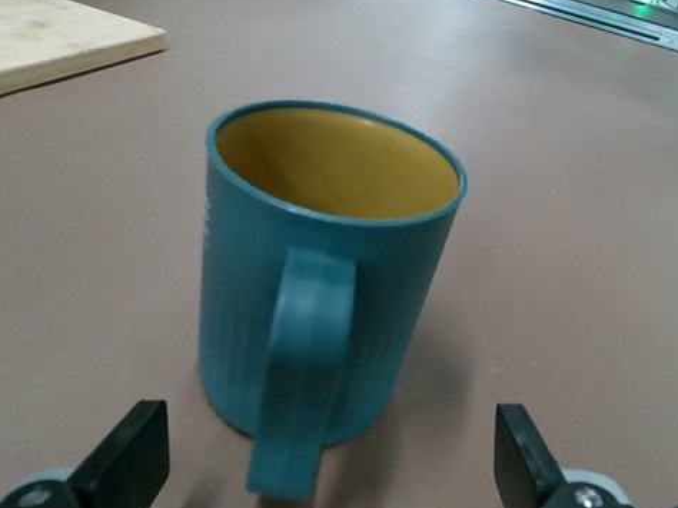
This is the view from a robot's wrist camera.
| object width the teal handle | 0.017 m |
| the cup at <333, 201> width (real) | 0.070 m |
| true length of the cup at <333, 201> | 0.119 m |
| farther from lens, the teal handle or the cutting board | the cutting board |
